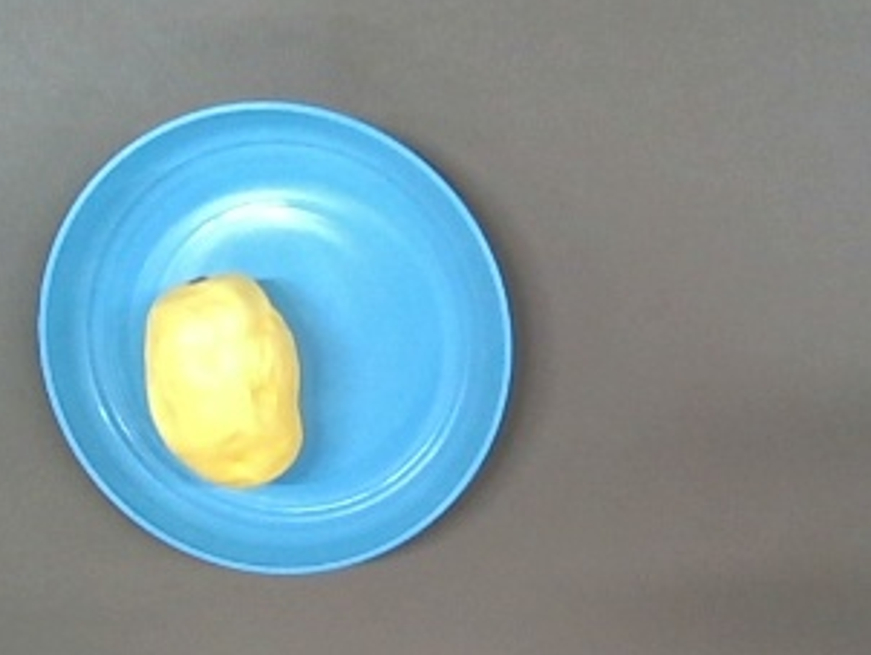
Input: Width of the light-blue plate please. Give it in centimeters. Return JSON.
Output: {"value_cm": 20.0}
